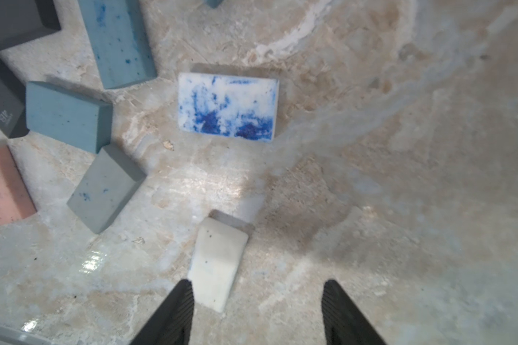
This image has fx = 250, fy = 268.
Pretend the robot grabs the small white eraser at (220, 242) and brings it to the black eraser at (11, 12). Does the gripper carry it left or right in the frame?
left
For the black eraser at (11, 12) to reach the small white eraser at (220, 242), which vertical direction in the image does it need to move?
down
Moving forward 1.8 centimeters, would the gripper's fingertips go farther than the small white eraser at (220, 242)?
no
